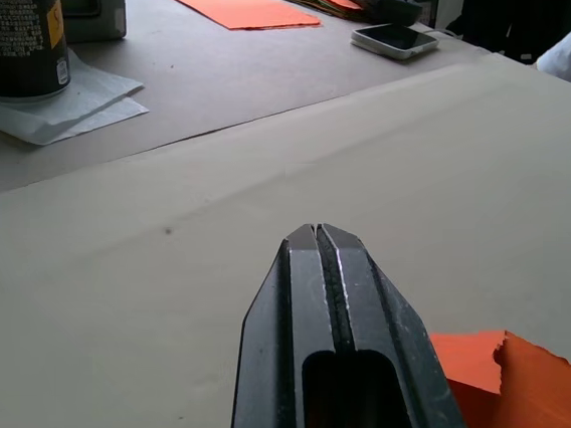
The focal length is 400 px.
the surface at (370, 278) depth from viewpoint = 2.8 inches
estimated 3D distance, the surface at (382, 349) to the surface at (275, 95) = 11.4 inches
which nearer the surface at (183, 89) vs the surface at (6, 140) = the surface at (6, 140)
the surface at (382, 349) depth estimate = 2.4 inches
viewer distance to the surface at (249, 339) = 2.6 inches
